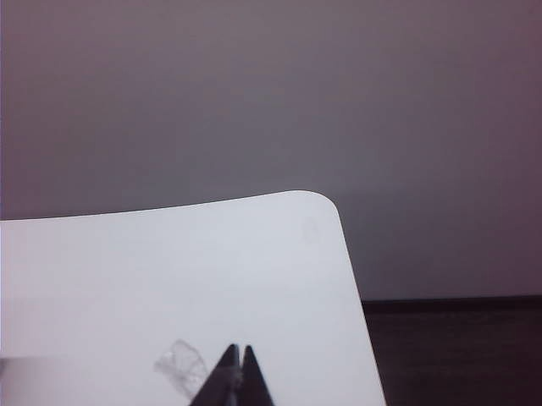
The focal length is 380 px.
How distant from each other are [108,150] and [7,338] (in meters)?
0.506

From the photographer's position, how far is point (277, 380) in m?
0.298

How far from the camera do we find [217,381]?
82mm

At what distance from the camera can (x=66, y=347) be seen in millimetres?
330

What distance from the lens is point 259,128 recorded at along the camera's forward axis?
0.755 m

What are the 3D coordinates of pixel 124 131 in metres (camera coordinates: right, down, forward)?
(-0.296, -0.137, 0.753)

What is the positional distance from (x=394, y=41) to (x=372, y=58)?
4.4 cm

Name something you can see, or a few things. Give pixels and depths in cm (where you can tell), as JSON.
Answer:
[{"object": "desk", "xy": [170, 271], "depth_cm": 39.5}, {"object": "faint crinkled clear scrap", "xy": [179, 364]}]

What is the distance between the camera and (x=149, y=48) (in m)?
0.652

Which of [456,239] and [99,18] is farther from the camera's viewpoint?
[456,239]

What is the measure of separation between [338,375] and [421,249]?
2.501 ft

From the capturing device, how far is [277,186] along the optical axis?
2.790ft

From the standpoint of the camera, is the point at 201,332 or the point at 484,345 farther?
the point at 484,345

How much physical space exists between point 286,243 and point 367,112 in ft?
1.363

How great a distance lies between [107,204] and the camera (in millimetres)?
870

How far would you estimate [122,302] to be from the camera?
1.200ft

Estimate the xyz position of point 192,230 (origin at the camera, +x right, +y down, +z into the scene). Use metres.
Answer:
(-0.096, 0.033, 0.444)
